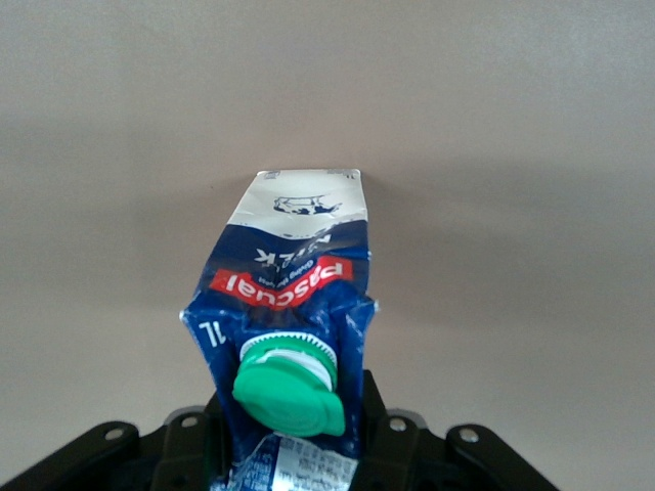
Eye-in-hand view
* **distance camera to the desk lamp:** Not in frame
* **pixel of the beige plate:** Beige plate not found
* **carton (x, y):** (292,277)
